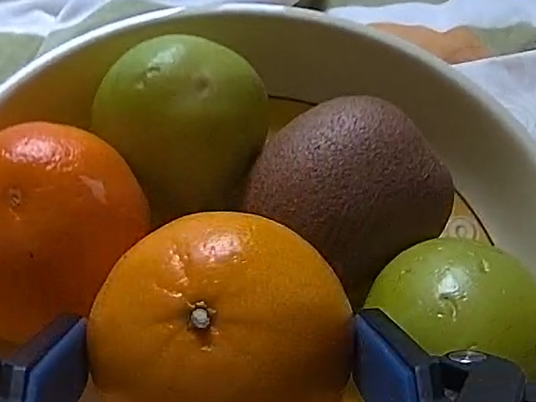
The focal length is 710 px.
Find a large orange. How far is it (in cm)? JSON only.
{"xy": [219, 327], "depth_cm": 12.4}
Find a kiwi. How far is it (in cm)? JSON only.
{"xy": [351, 172], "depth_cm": 18.2}
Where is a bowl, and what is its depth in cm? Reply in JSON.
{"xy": [308, 56], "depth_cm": 23.2}
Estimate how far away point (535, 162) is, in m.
0.201
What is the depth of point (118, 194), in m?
0.172
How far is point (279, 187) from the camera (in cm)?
18.3
